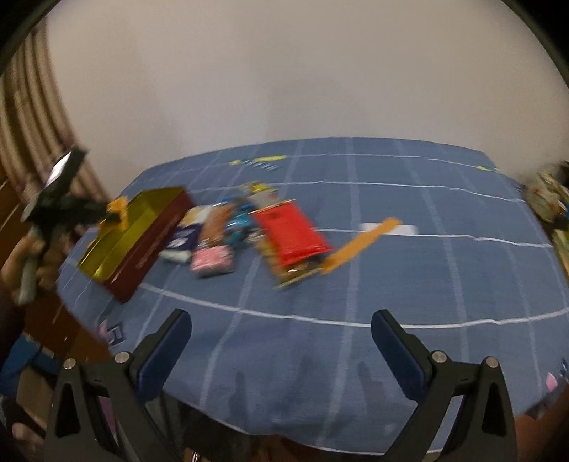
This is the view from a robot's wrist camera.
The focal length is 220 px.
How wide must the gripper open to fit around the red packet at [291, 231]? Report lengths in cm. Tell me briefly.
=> The width of the red packet at [291, 231] is 5.9 cm.
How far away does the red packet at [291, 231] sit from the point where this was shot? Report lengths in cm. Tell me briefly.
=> The red packet at [291, 231] has a depth from the camera of 26.1 cm.
